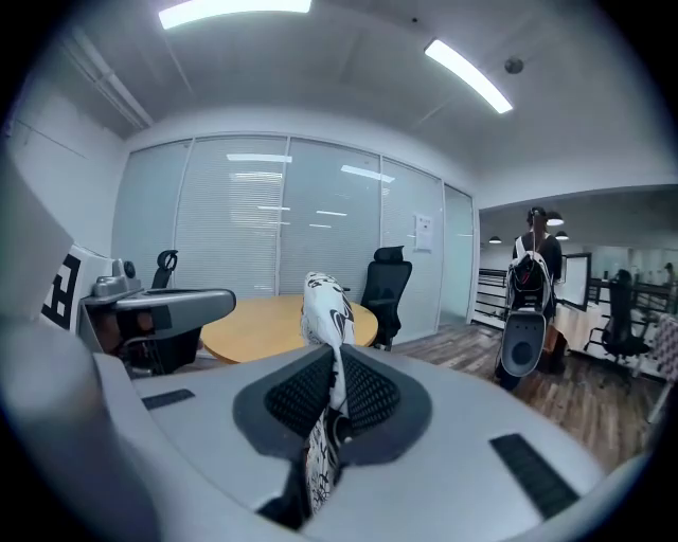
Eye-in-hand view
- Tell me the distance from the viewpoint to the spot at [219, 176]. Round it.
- 48 inches.
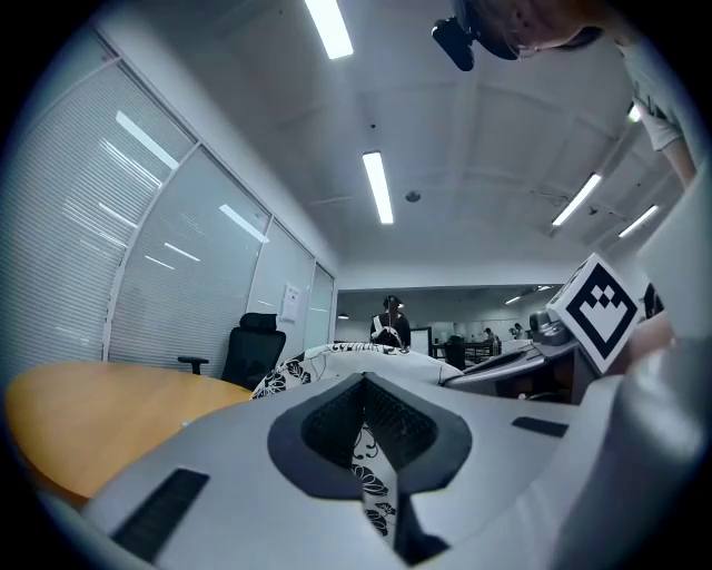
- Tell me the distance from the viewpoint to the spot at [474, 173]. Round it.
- 85 inches.
